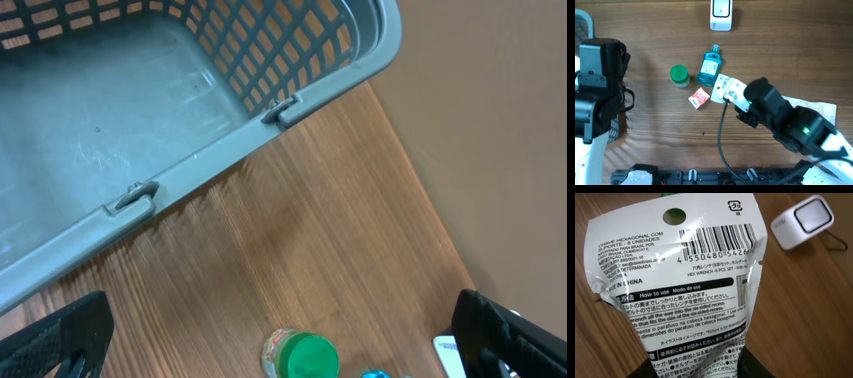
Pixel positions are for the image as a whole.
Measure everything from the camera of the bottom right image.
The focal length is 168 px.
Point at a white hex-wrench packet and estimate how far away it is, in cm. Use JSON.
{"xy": [679, 281], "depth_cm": 6.0}
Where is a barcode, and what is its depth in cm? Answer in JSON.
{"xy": [717, 240], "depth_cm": 6.4}
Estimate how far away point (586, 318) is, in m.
0.29
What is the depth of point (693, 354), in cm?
6.3
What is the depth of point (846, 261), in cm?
49.8
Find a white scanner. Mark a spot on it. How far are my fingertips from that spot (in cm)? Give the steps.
Where the fingertips would meet: pixel (703, 346), depth ≈ 9.5 cm
White scanner: pixel (803, 220), depth ≈ 41.3 cm
Ahead = object depth − fingertip depth = 41.3 − 9.5 = 31.8 cm
Right of the fingertips ≈ 25.1 cm
Down from the fingertips ≈ -19.7 cm
Total distance = √(ahead² + right² + down²) = √(31.8² + 25.1² + (-19.7)²) = 45.0 cm
